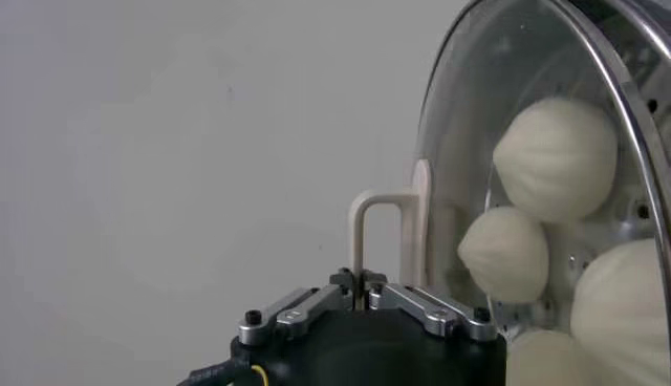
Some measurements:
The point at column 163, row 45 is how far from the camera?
Maybe 49.3 cm.

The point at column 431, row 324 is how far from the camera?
Maybe 15.5 cm.

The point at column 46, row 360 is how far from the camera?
Maybe 52.2 cm.

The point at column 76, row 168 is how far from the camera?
Maybe 50.3 cm.

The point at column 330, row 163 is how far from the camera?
Maybe 50.8 cm.

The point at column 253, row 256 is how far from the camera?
Maybe 51.4 cm.

